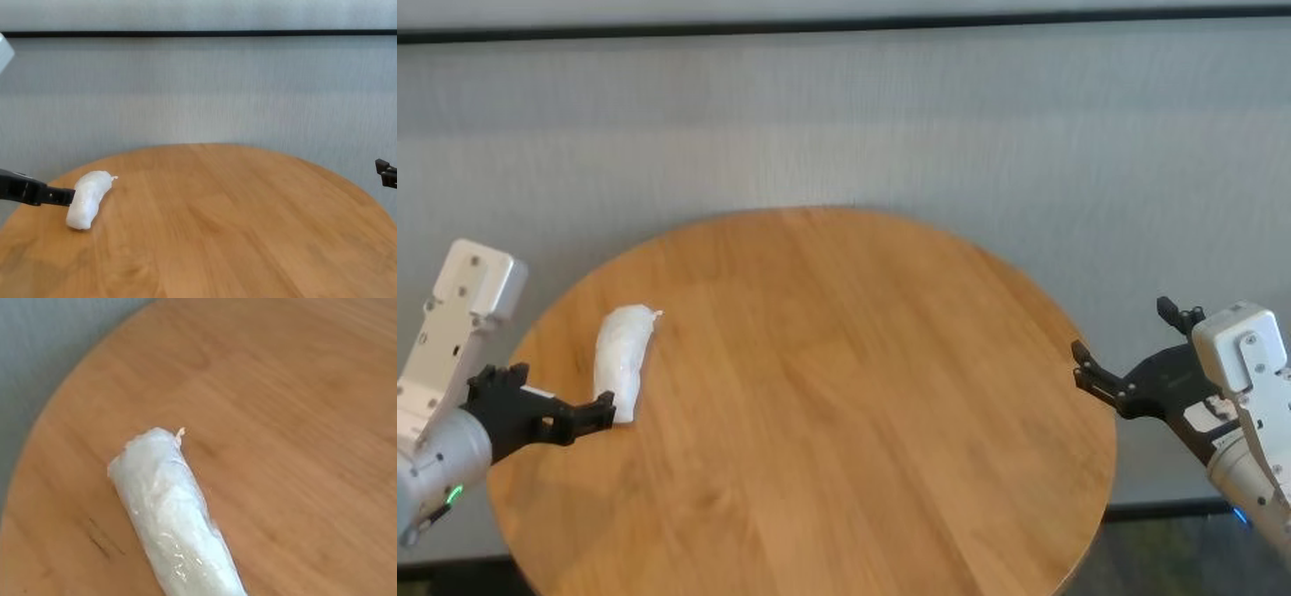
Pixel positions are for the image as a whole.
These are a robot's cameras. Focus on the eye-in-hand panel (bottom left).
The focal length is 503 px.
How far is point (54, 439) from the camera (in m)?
0.383
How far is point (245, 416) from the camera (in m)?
0.368
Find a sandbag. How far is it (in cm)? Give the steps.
Position in the image: (178, 545)
Opposite edges: (144, 548), (212, 521)
Size in pixels = sqrt((212 - 144)**2 + (548 - 521)**2) = 73 px
True size ~ 4.1 cm
Depth = focal length * true size / size in pixels = 503 * 4.1 / 73 = 28.3 cm
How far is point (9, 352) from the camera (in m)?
0.469
